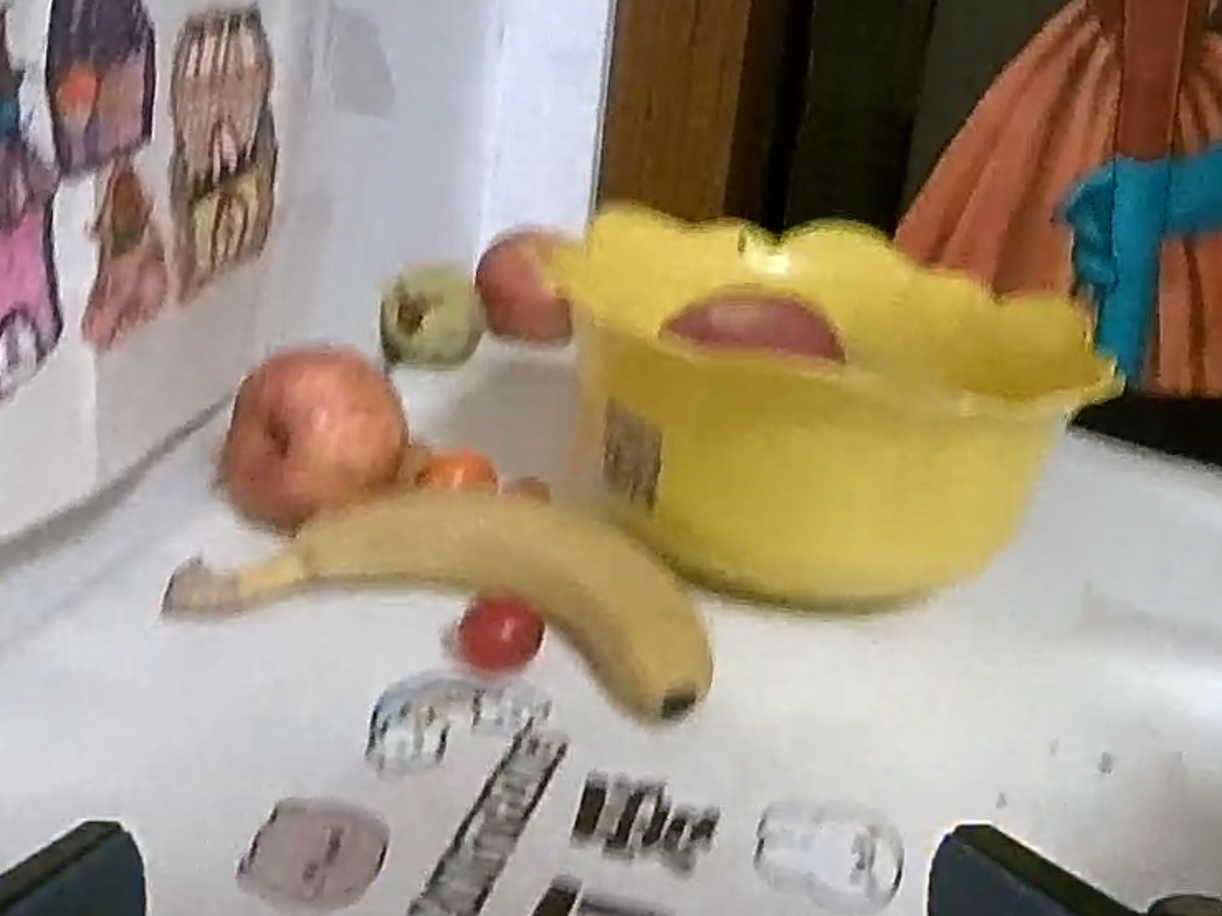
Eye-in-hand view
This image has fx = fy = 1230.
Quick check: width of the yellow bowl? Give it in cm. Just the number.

16.3

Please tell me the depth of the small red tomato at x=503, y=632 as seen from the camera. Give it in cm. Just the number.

36.7

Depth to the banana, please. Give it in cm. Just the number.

36.9

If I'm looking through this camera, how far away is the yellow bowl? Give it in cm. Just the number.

37.4

